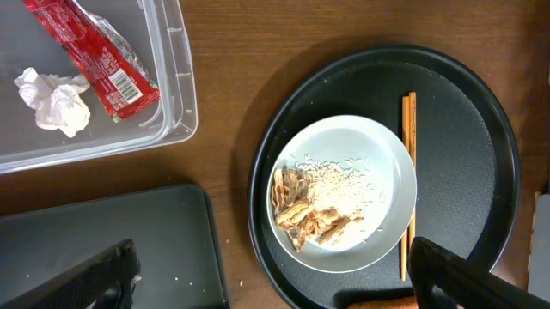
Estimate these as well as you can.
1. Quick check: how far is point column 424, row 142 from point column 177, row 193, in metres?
I get 0.311 m.
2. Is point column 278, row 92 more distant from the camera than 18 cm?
Yes
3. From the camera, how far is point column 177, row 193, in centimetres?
The camera is 31.1 cm from point column 177, row 193.
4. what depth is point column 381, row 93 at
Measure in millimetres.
Estimated at 344 mm.
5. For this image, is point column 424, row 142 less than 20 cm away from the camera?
No
